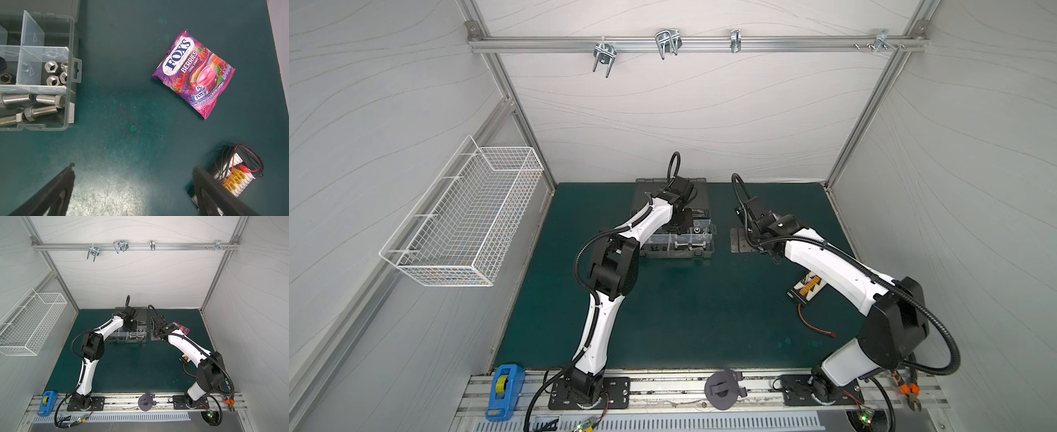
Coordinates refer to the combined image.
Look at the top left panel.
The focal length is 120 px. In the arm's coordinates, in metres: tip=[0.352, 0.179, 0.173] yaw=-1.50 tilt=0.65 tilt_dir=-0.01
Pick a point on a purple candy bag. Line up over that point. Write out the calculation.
Purple candy bag: pixel (195, 74)
Going straight down, the gripper lands at: (127, 145)
Error right in the picture ≈ 0.138 m
Error up in the picture ≈ 0.133 m
Picture right, in the arm's axes = (cos(yaw), sin(yaw)) = (cos(-1.50), sin(-1.50)) = (0.071, -0.997)
Picture up, in the arm's axes = (-sin(yaw), cos(yaw)) = (0.997, 0.071)
Move = error right × picture right + error up × picture up = 0.138 × (0.071, -0.997) + 0.133 × (0.997, 0.071) = (0.142, -0.128) m
New position = tip + move = (0.352, 0.179) + (0.142, -0.128) = (0.494, 0.051) m
Length of the move = √(0.142² + (-0.128)²) = 0.191 m
Already lined up (within 0.02 m)? 0.191 ≥ 0.02, so no
